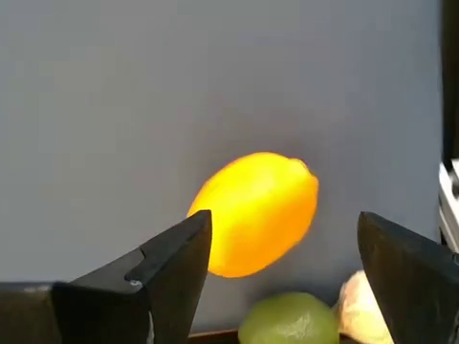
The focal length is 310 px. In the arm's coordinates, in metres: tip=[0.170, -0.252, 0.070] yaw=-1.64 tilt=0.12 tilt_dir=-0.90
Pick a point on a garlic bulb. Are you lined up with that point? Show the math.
Garlic bulb: at (365, 308)
Where the gripper would land: (275, 207)
Gap right in the image ~ 0.053 m
Gap up in the image ~ -0.068 m
Image right, in the arm's axes = (cos(yaw), sin(yaw)) = (cos(-1.64), sin(-1.64)) = (-0.069, -0.998)
Image up, in the arm's axes = (-sin(yaw), cos(yaw)) = (0.998, -0.069)
Move = gap right * image right + gap up * image up = 0.053 * (-0.069, -0.998) + (-0.068) * (0.998, -0.069) = (-0.072, -0.048) m
Goal = tip + move = (0.170, -0.252) + (-0.072, -0.048) = (0.098, -0.300) m
Length of the move = sqrt((-0.072)**2 + (-0.048)**2) = 0.087 m
Lined up (within 0.02 m)? 0.087 >= 0.02, so no
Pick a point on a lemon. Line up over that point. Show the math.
Lemon: at (256, 212)
Where the gripper would land: (275, 207)
Gap right in the image ~ -0.008 m
Gap up in the image ~ -0.003 m
Image right, in the arm's axes = (cos(yaw), sin(yaw)) = (cos(-1.64), sin(-1.64)) = (-0.069, -0.998)
Image up, in the arm's axes = (-sin(yaw), cos(yaw)) = (0.998, -0.069)
Move = gap right * image right + gap up * image up = -0.008 * (-0.069, -0.998) + (-0.003) * (0.998, -0.069) = (-0.002, 0.008) m
Goal = tip + move = (0.170, -0.252) + (-0.002, 0.008) = (0.168, -0.244) m
Length of the move = sqrt((-0.002)**2 + 0.008**2) = 0.008 m
Lined up before moving (within 0.02 m)? 0.008 < 0.02, so yes
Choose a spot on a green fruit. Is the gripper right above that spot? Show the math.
Green fruit: at (290, 318)
Where the gripper would land: (275, 207)
Gap right in the image ~ 0.012 m
Gap up in the image ~ -0.078 m
Image right, in the arm's axes = (cos(yaw), sin(yaw)) = (cos(-1.64), sin(-1.64)) = (-0.069, -0.998)
Image up, in the arm's axes = (-sin(yaw), cos(yaw)) = (0.998, -0.069)
Move = gap right * image right + gap up * image up = 0.012 * (-0.069, -0.998) + (-0.078) * (0.998, -0.069) = (-0.079, -0.007) m
Goal = tip + move = (0.170, -0.252) + (-0.079, -0.007) = (0.091, -0.259) m
Length of the move = sqrt((-0.079)**2 + (-0.007)**2) = 0.079 m
Lined up (within 0.02 m)? 0.079 >= 0.02, so no
